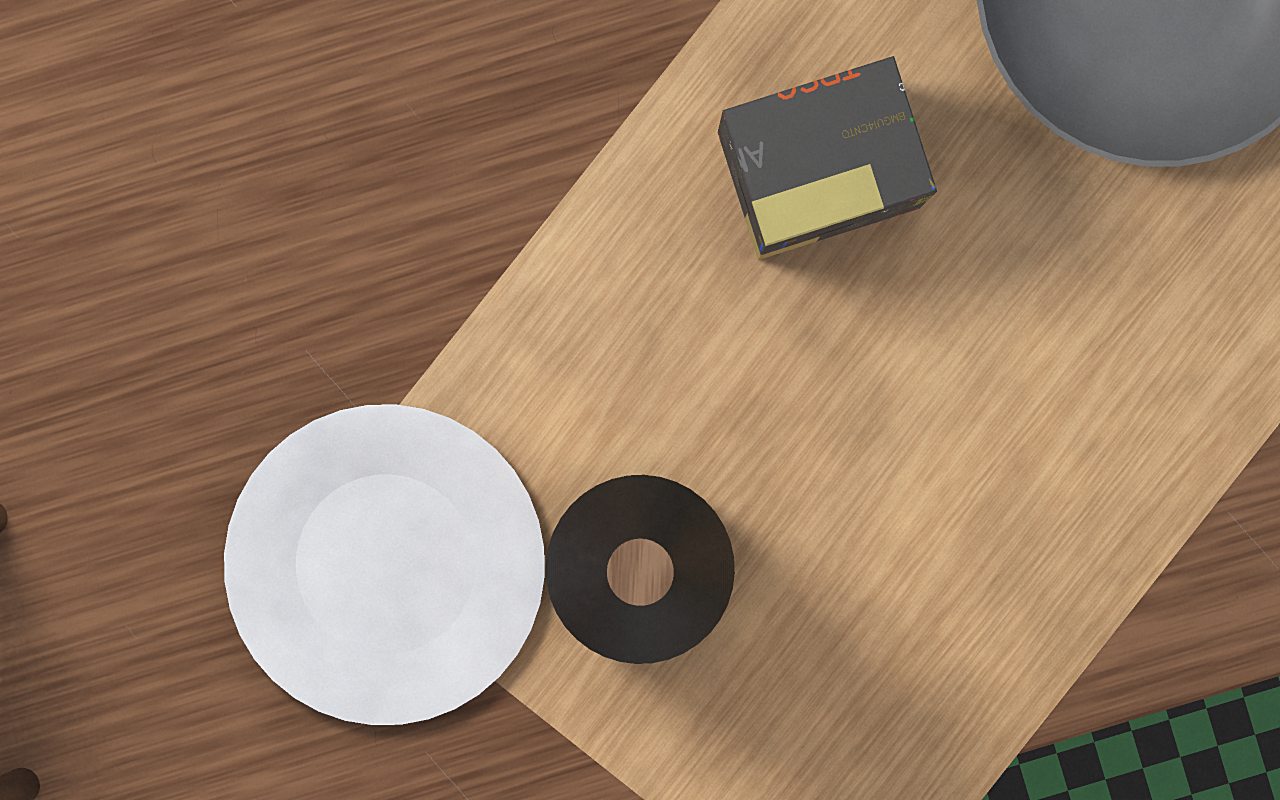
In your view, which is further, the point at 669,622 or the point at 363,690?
the point at 363,690

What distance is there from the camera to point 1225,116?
8.528ft

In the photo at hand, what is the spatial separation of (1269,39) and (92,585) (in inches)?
26.01

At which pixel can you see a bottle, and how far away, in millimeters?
(640, 569), 2304 millimeters

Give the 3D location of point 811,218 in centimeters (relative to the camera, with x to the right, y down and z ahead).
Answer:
(8.2, -8.7, 245.8)

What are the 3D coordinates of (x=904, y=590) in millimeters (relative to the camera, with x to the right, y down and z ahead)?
(135, 97, 2615)

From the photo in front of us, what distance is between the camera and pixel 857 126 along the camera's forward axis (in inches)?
96.79

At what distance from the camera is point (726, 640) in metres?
2.62

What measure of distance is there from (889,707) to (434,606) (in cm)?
23.7

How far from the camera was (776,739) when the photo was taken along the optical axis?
8.576 feet

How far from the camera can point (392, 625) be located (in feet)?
8.57

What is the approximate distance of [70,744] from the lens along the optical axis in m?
2.61

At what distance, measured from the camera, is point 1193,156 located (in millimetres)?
2578

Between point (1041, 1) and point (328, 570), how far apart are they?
0.46m

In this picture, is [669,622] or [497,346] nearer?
[669,622]

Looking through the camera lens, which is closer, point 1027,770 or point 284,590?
point 284,590

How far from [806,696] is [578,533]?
0.29 m

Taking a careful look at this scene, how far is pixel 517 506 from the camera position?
2601 mm
